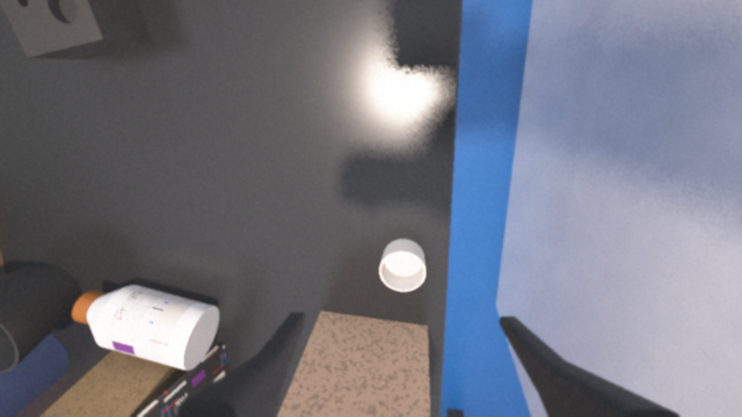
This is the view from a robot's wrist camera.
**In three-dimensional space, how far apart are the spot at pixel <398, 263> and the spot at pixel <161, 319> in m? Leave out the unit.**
0.217

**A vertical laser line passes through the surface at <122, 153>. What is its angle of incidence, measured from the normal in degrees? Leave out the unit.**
0

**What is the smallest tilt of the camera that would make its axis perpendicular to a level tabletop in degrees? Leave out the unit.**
24

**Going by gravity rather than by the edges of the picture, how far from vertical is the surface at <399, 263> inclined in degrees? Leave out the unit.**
90

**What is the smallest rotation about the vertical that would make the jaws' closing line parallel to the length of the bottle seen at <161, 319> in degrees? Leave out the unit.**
12

